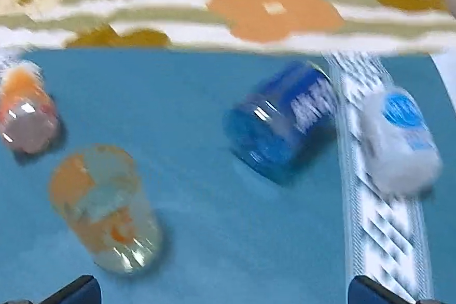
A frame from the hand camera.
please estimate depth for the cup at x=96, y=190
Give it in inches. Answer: 9.5 in
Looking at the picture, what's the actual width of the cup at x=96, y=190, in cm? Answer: 5.3 cm
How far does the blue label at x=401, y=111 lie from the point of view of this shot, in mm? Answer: 288 mm
